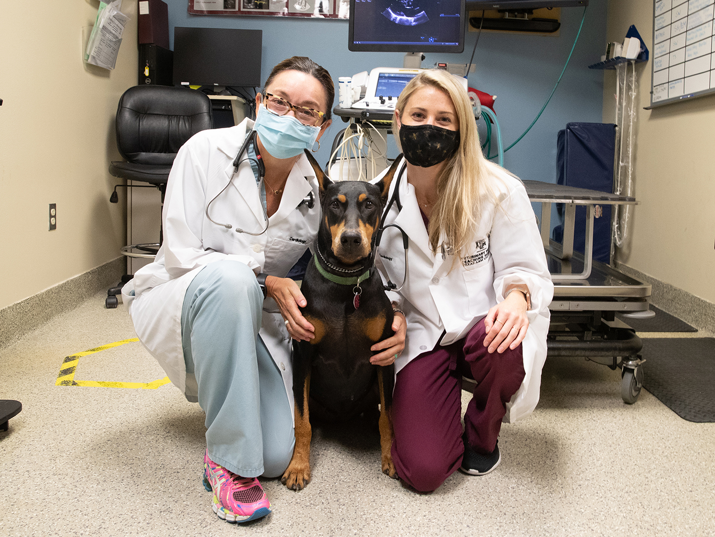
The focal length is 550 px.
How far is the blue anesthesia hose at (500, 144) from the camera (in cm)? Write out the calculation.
Edges: (486, 106), (503, 166)
True size: about 27.5 cm
Apparent size = sqrt((503 - 486)^2 + (166 - 106)^2) = 62 px
Depth = focal length * true size / apparent size = 550 * 27.5 / 62 = 244.0 cm
